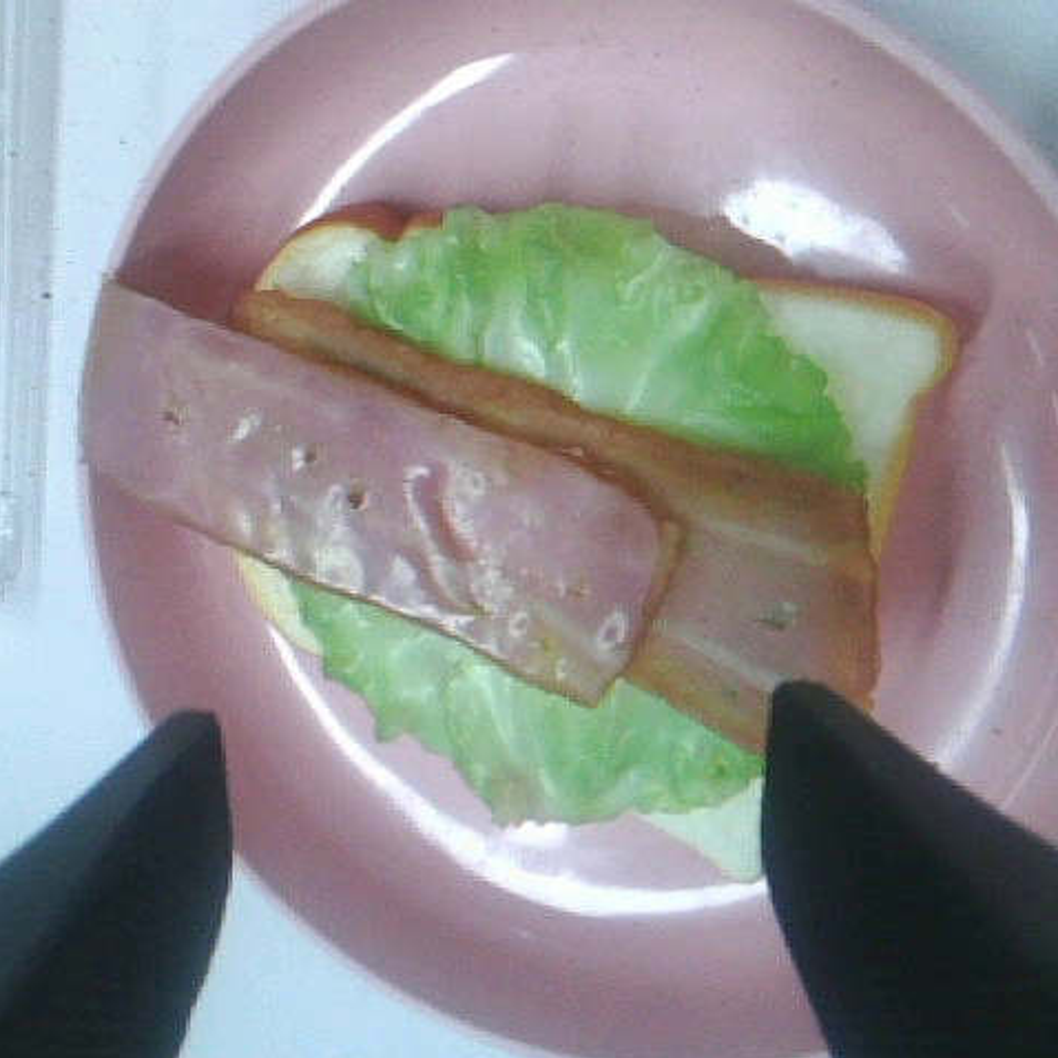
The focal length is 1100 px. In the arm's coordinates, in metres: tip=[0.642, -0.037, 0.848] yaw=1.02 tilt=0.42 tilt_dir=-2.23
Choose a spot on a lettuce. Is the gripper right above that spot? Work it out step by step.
Lettuce: pixel (574, 299)
Where the gripper would land: (650, 543)
Offset right in the image ≈ -0.017 m
Offset up in the image ≈ 0.040 m
Image right, in the arm's axes = (cos(yaw), sin(yaw)) = (cos(1.02), sin(1.02)) = (0.523, 0.852)
Image up, in the arm's axes = (-sin(yaw), cos(yaw)) = (-0.852, 0.523)
Move = offset right × image right + offset up × image up = -0.017 × (0.523, 0.852) + 0.040 × (-0.852, 0.523) = (-0.043, 0.006) m
New position = tip + move = (0.642, -0.037) + (-0.043, 0.006) = (0.599, -0.031) m
Length of the move = √((-0.043)² + 0.006²) = 0.043 m
Lined up (within 0.02 m)? 0.043 ≥ 0.02, so no
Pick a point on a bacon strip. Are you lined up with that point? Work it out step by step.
Bacon strip: pixel (293, 459)
Where the gripper would land: (650, 543)
Offset right in the image ≈ -0.071 m
Offset up in the image ≈ 0.006 m
Image right, in the arm's axes = (cos(yaw), sin(yaw)) = (cos(1.02), sin(1.02)) = (0.523, 0.852)
Image up, in the arm's axes = (-sin(yaw), cos(yaw)) = (-0.852, 0.523)
Move = offset right × image right + offset up × image up = -0.071 × (0.523, 0.852) + 0.006 × (-0.852, 0.523) = (-0.042, -0.057) m
New position = tip + move = (0.642, -0.037) + (-0.042, -0.057) = (0.600, -0.094) m
Length of the move = √((-0.042)² + (-0.057)²) = 0.071 m
Lined up (within 0.02 m)? 0.071 ≥ 0.02, so no
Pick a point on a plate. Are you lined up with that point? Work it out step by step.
Plate: pixel (786, 120)
Where the gripper would land: (650, 543)
Offset right in the image ≈ 0.012 m
Offset up in the image ≈ 0.068 m
Image right, in the arm's axes = (cos(yaw), sin(yaw)) = (cos(1.02), sin(1.02)) = (0.523, 0.852)
Image up, in the arm's axes = (-sin(yaw), cos(yaw)) = (-0.852, 0.523)
Move = offset right × image right + offset up × image up = 0.012 × (0.523, 0.852) + 0.068 × (-0.852, 0.523) = (-0.052, 0.046) m
New position = tip + move = (0.642, -0.037) + (-0.052, 0.046) = (0.590, 0.009) m
Length of the move = √((-0.052)² + 0.046²) = 0.069 m
Lined up (within 0.02 m)? 0.069 ≥ 0.02, so no
